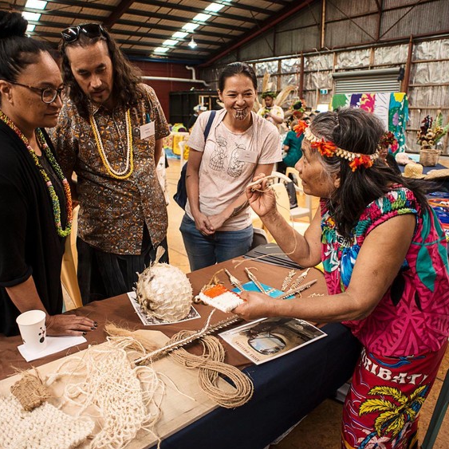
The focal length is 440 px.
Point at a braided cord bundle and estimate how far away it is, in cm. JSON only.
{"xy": [214, 371], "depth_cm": 94.6}
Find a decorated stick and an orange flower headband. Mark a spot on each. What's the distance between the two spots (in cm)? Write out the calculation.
Decorated stick: at (187, 339), depth ≈ 103.2 cm
Orange flower headband: at (334, 148), depth ≈ 94.5 cm
Offset in the image plane ≈ 53.9 cm
Depth offset = 103.2 - 94.5 = 8.7 cm
Straight-line distance = √(offset in the image plane² + depth offset²) = √(53.9² + 8.7²) = 54.6 cm
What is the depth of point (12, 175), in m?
0.949
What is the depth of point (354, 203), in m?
0.967
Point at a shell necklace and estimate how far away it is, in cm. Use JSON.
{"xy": [43, 172], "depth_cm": 108.1}
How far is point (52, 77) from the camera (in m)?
1.017
